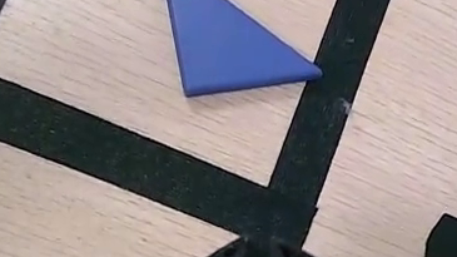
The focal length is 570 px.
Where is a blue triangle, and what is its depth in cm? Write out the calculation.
Pixel: (227, 52)
Opposite edges: (184, 90), (243, 11)
Apparent size = sqrt((243 - 184)**2 + (90 - 11)**2) = 99 px
True size ~ 3.4 cm
Depth = focal length * true size / apparent size = 570 * 3.4 / 99 = 19.6 cm
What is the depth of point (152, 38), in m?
0.192
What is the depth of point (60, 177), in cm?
18.2
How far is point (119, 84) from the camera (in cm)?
18.8
